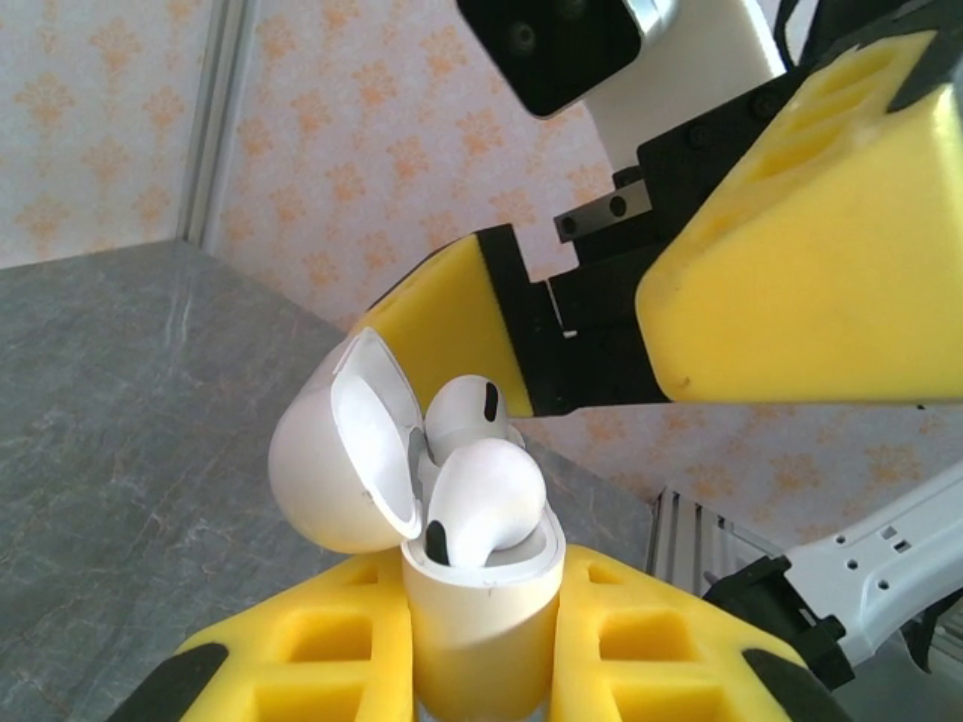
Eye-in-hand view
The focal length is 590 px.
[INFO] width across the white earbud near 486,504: 14 millimetres
